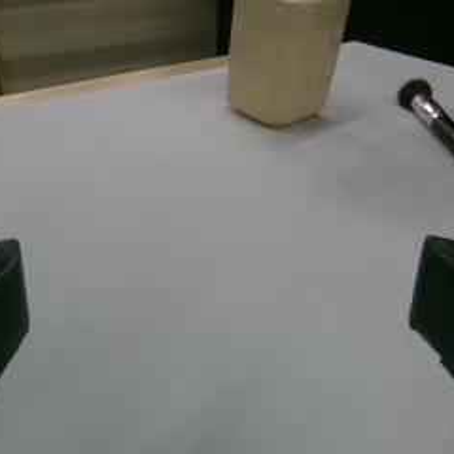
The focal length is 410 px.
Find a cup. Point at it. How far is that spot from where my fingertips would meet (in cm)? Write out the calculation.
Where the fingertips would meet: pixel (215, 250), depth ≈ 11.2 cm
Cup: pixel (286, 57), depth ≈ 33.8 cm
Forward = object depth - fingertip depth = 33.8 - 11.2 = 22.6 cm
Right of the fingertips ≈ 8.1 cm
Down from the fingertips ≈ -14.7 cm
Straight-line distance = sqrt(forward^2 + right^2 + down^2) = sqrt(22.6^2 + 8.1^2 + (-14.7)^2) = 28.2 cm
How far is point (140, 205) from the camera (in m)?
0.277
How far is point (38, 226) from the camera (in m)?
0.256
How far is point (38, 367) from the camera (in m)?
0.177
